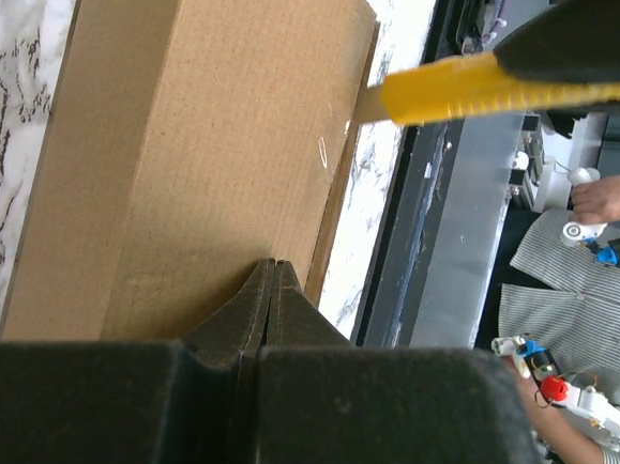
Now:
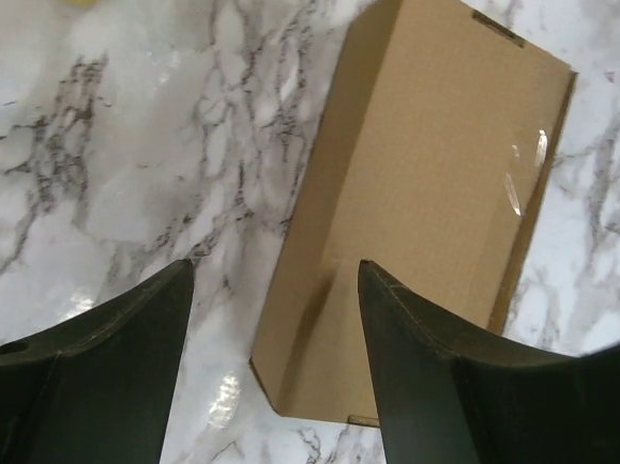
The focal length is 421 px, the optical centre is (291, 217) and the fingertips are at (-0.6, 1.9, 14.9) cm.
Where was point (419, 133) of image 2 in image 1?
[237, 80]
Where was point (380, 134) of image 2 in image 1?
[187, 79]
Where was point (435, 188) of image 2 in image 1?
[253, 159]
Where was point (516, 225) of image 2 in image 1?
[326, 193]
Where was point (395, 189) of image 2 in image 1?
[208, 164]
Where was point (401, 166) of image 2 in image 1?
[215, 129]
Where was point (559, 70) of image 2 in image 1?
[368, 16]
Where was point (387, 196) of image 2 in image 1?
[198, 174]
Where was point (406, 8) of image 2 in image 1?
out of view
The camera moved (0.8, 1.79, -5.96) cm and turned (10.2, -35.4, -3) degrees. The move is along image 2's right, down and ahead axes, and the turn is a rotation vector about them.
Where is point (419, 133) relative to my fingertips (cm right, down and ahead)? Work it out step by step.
Match in image 1: (237, 80)
Lens distortion: small
Without the rotation = (237, 80) rotated by (-10.2, 35.4, 3) degrees = (519, 154)
Parallax in x = 519 − 419 = 100 px
Pixels from centre = 519 − 291 = 228 px
Depth = (focal length × move right − pixels from centre × move ahead) ÷ parallax = (421 × 0.8 − 228 × (-5.96)) ÷ 100 = (336.8 − (-1358.88)) ÷ 100 = 1695.68 ÷ 100 = 17.0 cm
Right of the camera = (x − centre x) × depth ÷ focal length = (419 − 291) × 17.0 ÷ 421 = 5.2 cm
Down from the camera = (y − centre y) × depth ÷ focal length = (133 − 217) × 17.0 ÷ 421 = -3.4 cm
From the fingertips = (right, down, depth) − fingertips = (5.2, -3.4, 17.0) − (-0.6, 1.9, 14.9) = (5.8, -5.3, 2.1) cm
If I closed now, would that point be between the fingertips? no
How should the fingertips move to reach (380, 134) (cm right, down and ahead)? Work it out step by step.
Match in image 1: (187, 79)
Lens distortion: small
Without the rotation = (187, 79) rotated by (-10.2, 35.4, 3) degrees = (462, 158)
Parallax in x = 462 − 380 = 82 px
Pixels from centre = 462 − 291 = 171 px
Depth = (focal length × move right − pixels from centre × move ahead) ÷ parallax = (421 × 0.8 − 171 × (-5.96)) ÷ 82 = (336.8 − (-1019.16)) ÷ 82 = 1355.96 ÷ 82 = 16.5 cm
Right of the camera = (x − centre x) × depth ÷ focal length = (380 − 291) × 16.5 ÷ 421 = 3.5 cm
Down from the camera = (y − centre y) × depth ÷ focal length = (134 − 217) × 16.5 ÷ 421 = -3.3 cm
From the fingertips = (right, down, depth) − fingertips = (3.5, -3.3, 16.5) − (-0.6, 1.9, 14.9) = (4.1, -5.2, 1.6) cm
If I closed now, would that point be between the fingertips? no
